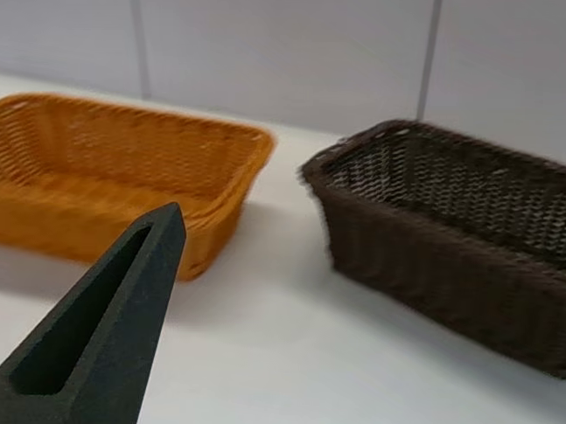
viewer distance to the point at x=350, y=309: 447 mm
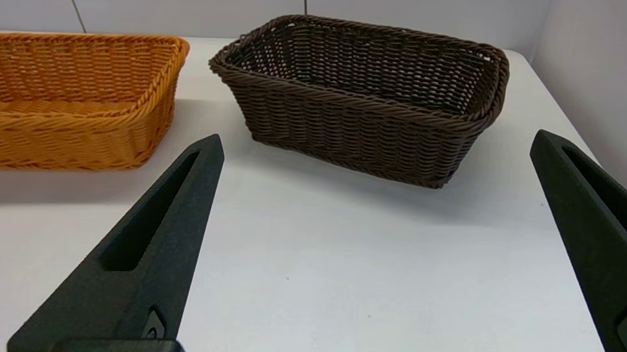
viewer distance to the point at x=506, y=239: 332 mm
